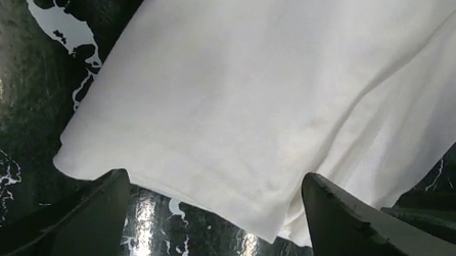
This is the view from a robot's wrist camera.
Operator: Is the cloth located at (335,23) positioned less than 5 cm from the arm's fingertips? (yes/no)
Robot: No
